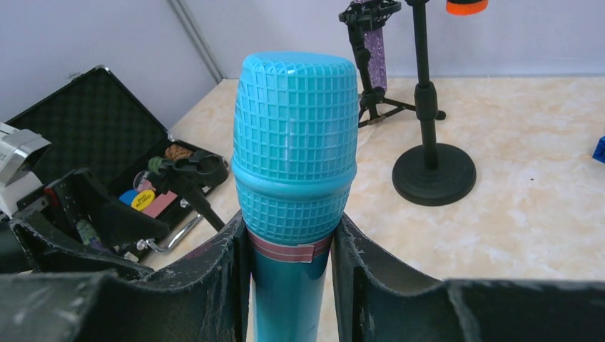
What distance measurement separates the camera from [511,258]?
32.9 centimetres

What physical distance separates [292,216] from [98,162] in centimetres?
69.3

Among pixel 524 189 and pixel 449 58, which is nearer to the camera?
pixel 524 189

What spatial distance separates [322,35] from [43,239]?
0.638 metres

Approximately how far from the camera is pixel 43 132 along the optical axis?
59.4 cm

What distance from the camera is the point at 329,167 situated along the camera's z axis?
3.79 inches

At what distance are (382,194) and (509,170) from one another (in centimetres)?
16.8

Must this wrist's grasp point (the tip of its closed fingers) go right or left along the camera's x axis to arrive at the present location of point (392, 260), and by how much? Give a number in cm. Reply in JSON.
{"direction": "right", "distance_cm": 2.9}

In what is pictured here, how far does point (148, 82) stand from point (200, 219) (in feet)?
1.618

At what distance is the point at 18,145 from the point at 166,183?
124 millimetres

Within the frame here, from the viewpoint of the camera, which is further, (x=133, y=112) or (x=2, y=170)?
(x=133, y=112)

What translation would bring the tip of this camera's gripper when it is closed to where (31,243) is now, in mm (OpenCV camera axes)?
(-219, 37, 101)

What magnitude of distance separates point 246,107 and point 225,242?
0.043m

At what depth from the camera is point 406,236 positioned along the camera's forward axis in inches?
15.36

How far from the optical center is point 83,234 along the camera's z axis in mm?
343

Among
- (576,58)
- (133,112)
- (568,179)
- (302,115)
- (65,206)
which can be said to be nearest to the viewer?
(302,115)

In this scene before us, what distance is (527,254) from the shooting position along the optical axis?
1.073 feet

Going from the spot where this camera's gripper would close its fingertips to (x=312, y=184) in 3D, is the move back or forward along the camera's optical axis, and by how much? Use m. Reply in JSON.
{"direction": "back", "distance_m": 0.053}

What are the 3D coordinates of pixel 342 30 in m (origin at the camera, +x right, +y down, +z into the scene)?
(0.086, -0.310, 0.669)

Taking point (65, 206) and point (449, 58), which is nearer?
point (65, 206)

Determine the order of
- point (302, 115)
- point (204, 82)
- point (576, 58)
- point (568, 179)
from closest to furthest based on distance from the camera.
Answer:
point (302, 115) < point (568, 179) < point (576, 58) < point (204, 82)

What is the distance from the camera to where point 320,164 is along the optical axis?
9.4 cm

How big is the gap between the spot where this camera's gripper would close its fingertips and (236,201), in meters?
0.412

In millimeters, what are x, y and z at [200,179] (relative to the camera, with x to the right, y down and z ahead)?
(-106, 7, 320)

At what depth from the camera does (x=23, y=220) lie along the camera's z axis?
9.52 inches

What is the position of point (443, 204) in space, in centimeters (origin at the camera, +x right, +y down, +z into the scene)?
(18.3, 4.1, 40.1)

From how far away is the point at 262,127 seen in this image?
0.091 meters
